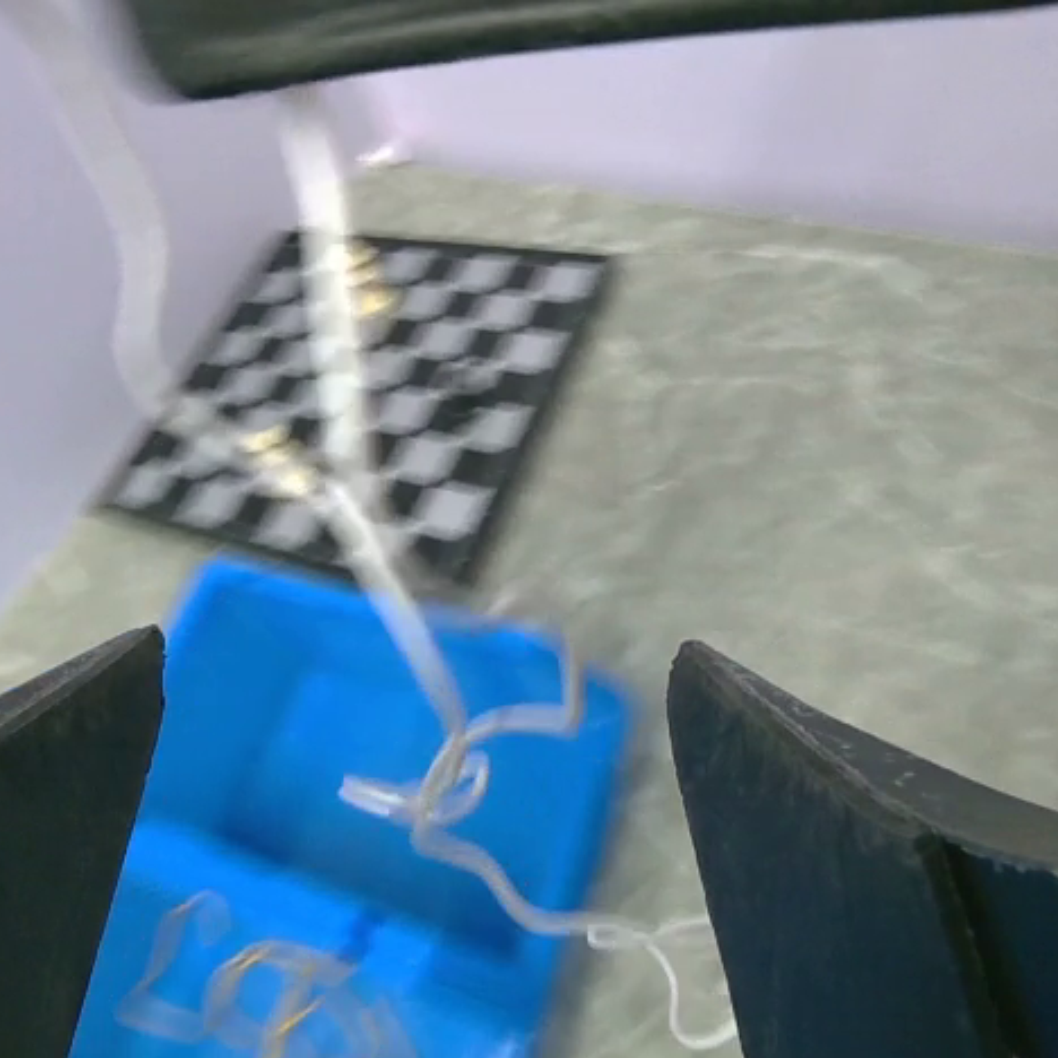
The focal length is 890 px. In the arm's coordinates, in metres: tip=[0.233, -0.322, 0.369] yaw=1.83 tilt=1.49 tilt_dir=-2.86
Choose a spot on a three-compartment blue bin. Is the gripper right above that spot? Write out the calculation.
Three-compartment blue bin: pixel (295, 695)
Spot straight below the gripper: (632, 986)
Offset right in the image ~ -0.193 m
Offset up in the image ~ 0.172 m
Image right, in the arm's axes = (cos(yaw), sin(yaw)) = (cos(1.83), sin(1.83)) = (-0.256, 0.967)
Image up, in the arm's axes = (-sin(yaw), cos(yaw)) = (-0.967, -0.256)
Move = offset right * image right + offset up * image up = -0.193 * (-0.256, 0.967) + 0.172 * (-0.967, -0.256) = (-0.117, -0.231) m
New position = tip + move = (0.233, -0.322) + (-0.117, -0.231) = (0.116, -0.553) m
Distance to move = sqrt((-0.117)**2 + (-0.231)**2) = 0.259 m
Lined up (within 0.02 m)? 0.259 >= 0.02, so no
